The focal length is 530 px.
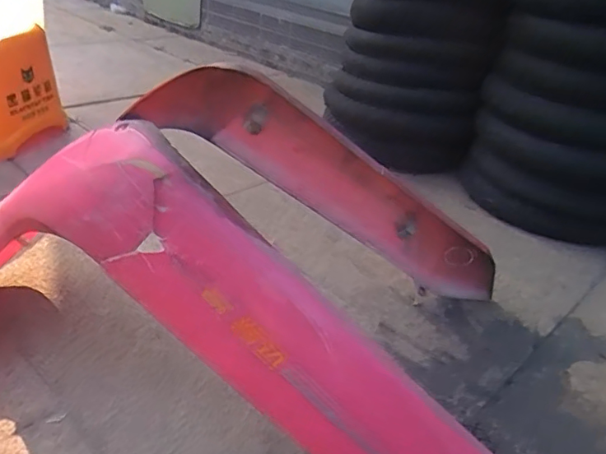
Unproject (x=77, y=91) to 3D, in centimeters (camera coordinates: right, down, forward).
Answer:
(-56.8, -34.2, 131.8)

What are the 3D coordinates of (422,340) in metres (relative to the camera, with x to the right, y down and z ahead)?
(0.166, 0.157, 0.744)

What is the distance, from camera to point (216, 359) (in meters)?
0.428

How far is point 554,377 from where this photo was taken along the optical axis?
717 millimetres

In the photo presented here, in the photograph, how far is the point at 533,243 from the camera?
1.020m

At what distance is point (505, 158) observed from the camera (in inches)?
41.75

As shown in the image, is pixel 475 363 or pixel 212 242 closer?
pixel 212 242

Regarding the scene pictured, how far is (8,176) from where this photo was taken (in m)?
0.984

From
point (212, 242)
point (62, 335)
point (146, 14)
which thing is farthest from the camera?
point (146, 14)

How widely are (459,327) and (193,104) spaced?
0.481 m

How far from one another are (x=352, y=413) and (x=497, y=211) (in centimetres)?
76.6

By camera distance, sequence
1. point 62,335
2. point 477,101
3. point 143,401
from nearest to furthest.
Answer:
point 143,401
point 62,335
point 477,101

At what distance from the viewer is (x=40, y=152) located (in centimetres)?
105.4

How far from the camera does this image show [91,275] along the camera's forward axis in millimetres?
766

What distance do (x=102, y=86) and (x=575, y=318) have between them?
4.032ft

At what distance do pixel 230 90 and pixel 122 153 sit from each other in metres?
0.256

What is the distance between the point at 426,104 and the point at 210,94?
2.208 ft

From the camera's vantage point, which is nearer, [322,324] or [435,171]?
[322,324]

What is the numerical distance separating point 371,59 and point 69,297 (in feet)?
2.780

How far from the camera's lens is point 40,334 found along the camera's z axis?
66.2cm

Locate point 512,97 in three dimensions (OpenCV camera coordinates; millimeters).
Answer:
(405, -251, 1048)

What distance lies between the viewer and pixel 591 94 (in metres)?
0.974
